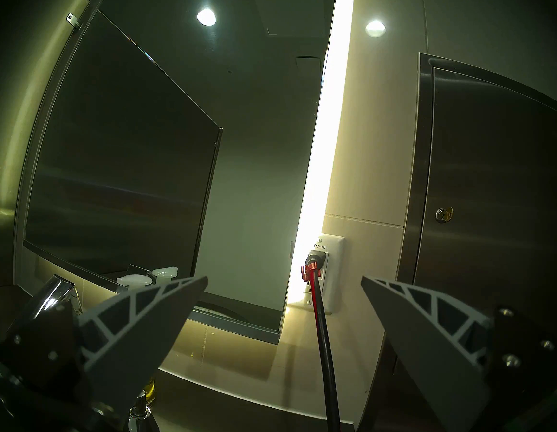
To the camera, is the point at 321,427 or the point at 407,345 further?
the point at 321,427

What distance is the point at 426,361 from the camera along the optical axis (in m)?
0.065

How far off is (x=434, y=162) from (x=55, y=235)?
75.4cm

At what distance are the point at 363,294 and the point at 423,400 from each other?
0.208m

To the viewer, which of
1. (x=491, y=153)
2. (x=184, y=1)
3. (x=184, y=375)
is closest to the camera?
(x=491, y=153)

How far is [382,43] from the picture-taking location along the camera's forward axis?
0.365m

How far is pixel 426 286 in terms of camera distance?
0.325 meters

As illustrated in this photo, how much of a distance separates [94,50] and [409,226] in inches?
31.67

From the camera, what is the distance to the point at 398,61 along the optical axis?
1.174 ft

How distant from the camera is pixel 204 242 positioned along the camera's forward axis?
1.244 feet

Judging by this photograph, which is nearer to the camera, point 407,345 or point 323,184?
point 407,345

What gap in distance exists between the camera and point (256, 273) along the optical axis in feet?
1.106

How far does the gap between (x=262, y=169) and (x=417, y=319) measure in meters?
0.304

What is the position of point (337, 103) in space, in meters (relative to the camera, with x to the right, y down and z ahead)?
(0.096, -0.184, 0.370)

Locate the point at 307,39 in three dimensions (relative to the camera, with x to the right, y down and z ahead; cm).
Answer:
(4.4, -27.8, 33.8)

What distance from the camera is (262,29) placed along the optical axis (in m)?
0.375

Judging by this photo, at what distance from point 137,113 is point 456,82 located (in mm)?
594

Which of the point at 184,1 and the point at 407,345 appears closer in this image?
the point at 407,345

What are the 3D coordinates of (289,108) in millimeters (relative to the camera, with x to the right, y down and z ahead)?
(17, -160, 340)

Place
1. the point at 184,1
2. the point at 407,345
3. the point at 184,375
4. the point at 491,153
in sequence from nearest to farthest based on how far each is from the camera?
the point at 407,345, the point at 491,153, the point at 184,375, the point at 184,1

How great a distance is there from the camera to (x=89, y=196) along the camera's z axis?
43.8cm

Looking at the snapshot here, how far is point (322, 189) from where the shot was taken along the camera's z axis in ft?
1.200
